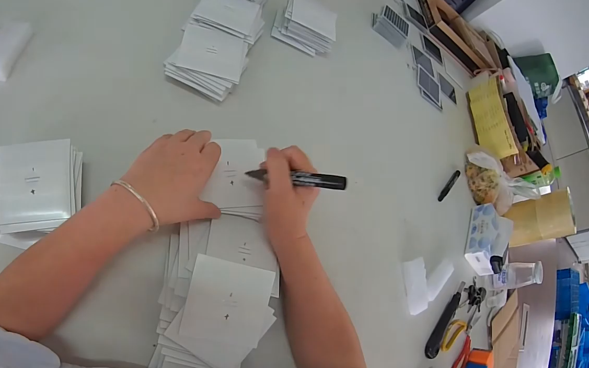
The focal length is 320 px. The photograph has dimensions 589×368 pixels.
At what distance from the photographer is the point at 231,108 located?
1.465 feet

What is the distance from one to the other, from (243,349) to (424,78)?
75.2cm

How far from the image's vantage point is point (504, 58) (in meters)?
1.008

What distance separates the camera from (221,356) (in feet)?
1.005

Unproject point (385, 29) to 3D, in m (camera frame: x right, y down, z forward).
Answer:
(0.238, -0.383, 0.716)

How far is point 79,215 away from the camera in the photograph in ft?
0.784

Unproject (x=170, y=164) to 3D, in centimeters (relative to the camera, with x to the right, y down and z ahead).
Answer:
(-11.5, -2.0, 28.6)

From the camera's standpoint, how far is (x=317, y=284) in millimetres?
360

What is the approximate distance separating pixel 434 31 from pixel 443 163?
494mm

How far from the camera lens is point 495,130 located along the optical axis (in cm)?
76.2

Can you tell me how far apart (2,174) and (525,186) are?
1.009m

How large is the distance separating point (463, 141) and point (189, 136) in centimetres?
71.5

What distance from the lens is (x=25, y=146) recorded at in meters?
0.255

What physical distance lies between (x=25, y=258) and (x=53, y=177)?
0.095 meters

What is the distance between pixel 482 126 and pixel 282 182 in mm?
756

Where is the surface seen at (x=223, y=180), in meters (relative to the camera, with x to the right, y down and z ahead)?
(-0.086, -0.004, 0.384)

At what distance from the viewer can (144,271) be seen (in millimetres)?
330

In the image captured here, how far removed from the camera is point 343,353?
1.139 feet
